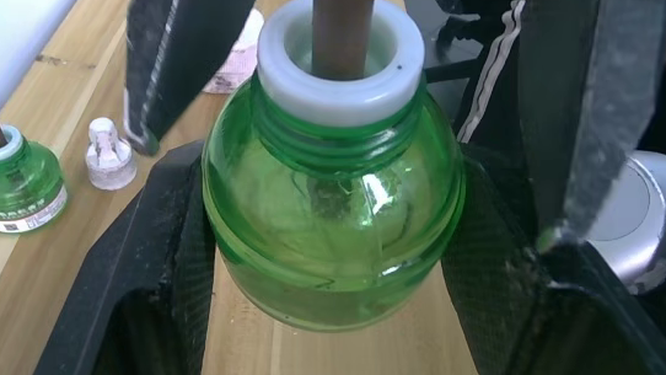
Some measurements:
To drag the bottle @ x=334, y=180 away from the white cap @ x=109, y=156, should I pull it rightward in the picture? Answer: yes
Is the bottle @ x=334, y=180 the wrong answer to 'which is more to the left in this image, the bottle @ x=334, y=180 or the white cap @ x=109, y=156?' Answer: yes
